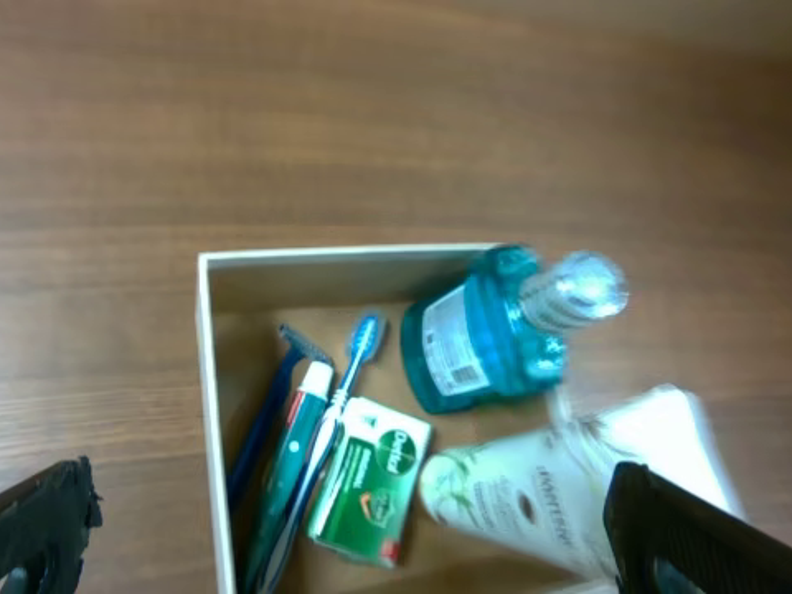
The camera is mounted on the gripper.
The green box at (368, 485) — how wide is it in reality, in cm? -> 5.3cm.
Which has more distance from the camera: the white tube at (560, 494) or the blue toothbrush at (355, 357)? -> The blue toothbrush.
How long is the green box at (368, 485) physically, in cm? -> 9.0cm.
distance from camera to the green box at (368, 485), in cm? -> 31.9cm.
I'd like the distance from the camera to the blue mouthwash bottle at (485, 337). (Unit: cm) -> 28.1cm.
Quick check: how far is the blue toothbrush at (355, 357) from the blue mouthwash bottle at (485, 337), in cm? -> 10.7cm.
